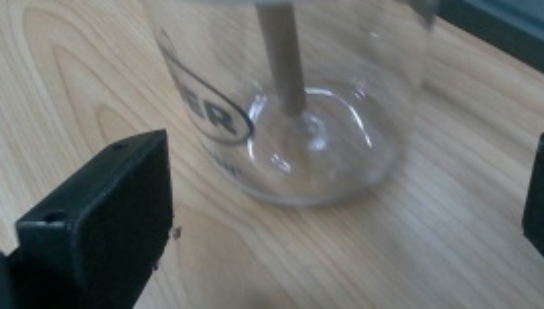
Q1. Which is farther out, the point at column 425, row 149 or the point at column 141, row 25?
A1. The point at column 141, row 25.

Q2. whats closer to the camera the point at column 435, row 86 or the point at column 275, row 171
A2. The point at column 275, row 171.

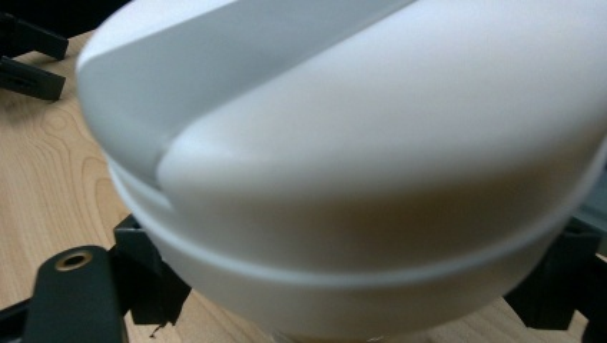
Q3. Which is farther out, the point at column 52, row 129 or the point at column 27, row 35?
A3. The point at column 27, row 35.

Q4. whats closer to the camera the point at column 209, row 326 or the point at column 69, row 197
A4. The point at column 209, row 326.

